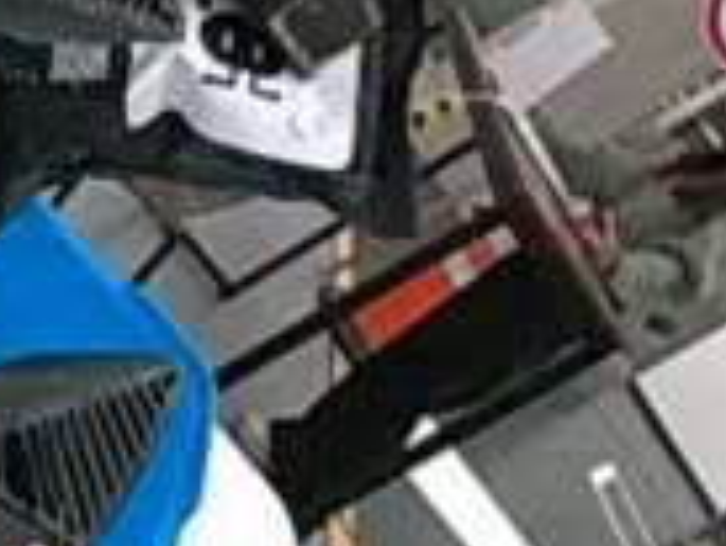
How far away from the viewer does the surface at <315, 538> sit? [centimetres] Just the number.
290.1

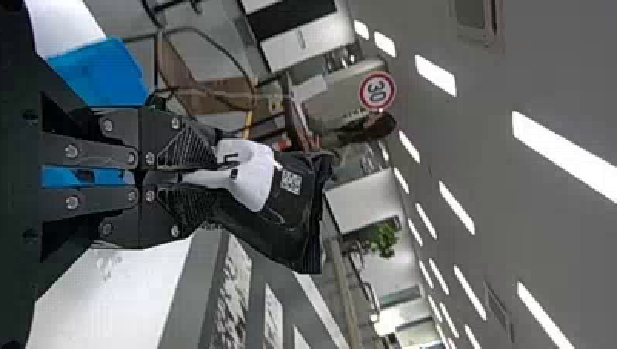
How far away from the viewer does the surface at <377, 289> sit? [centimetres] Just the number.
852.2

